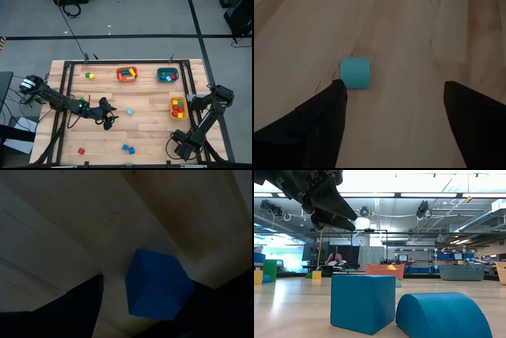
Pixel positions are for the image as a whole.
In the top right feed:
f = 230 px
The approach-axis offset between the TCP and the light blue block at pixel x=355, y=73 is 0.118 m.
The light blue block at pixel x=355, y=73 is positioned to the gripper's left.
